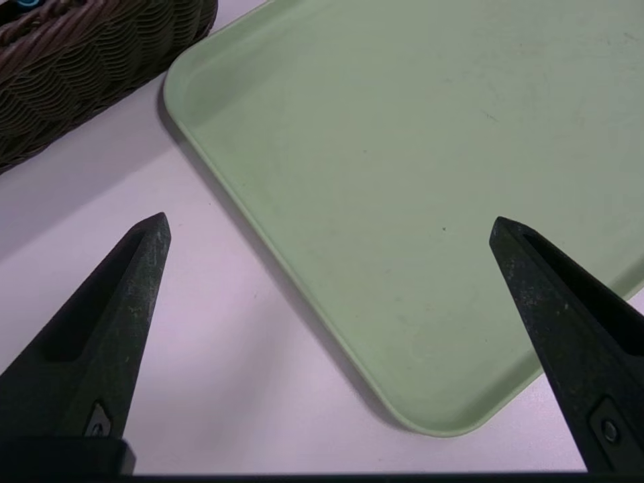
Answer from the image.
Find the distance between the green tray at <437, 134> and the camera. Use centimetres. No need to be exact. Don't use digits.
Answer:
twenty-seven centimetres
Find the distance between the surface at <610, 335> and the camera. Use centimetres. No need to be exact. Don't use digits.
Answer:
nine centimetres
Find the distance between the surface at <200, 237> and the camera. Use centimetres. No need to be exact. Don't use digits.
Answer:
twenty-four centimetres
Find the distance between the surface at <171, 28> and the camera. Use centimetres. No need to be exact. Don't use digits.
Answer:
twenty-three centimetres
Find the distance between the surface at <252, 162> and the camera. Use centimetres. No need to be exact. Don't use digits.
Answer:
twenty-six centimetres
